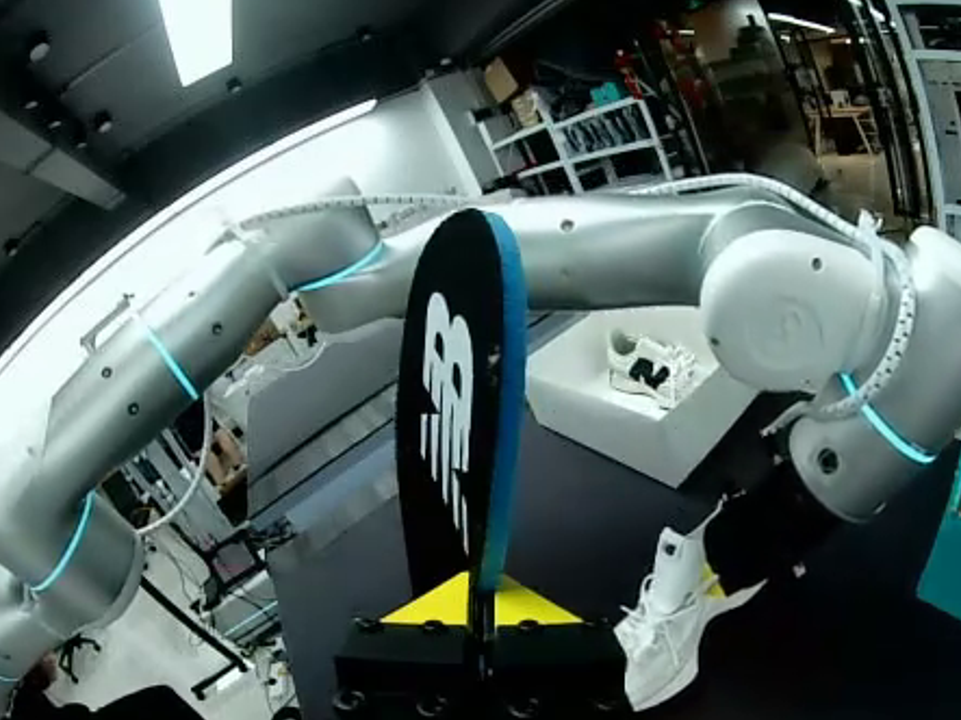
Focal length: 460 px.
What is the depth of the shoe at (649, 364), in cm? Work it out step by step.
Actual span: about 10.7 cm
Edge pixels: (642, 393), (656, 340)
Span in pixels = sqrt((656 - 642)^2 + (393 - 340)^2) = 55 px
Depth = focal length * actual span / span in pixels = 460 * 10.7 / 55 = 89.5 cm
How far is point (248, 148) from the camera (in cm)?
364.1
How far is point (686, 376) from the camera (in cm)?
76.1
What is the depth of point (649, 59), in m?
2.32
